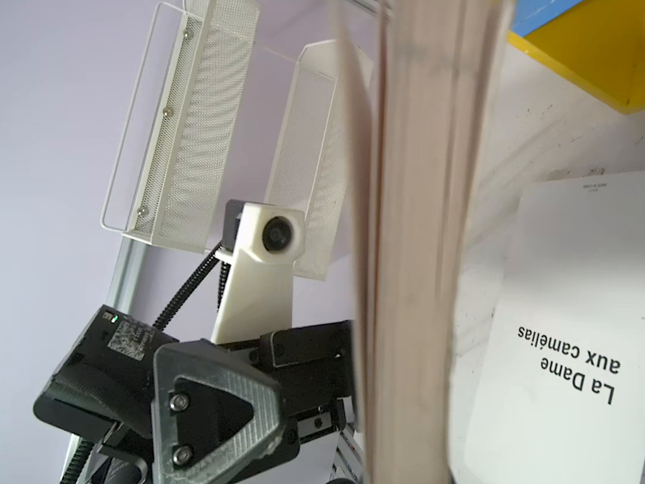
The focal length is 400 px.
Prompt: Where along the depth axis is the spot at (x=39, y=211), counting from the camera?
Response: 0.63 m

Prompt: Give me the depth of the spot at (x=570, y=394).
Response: 0.27 m

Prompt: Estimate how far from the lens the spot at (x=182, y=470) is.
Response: 0.18 m

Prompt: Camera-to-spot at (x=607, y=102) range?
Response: 0.30 m

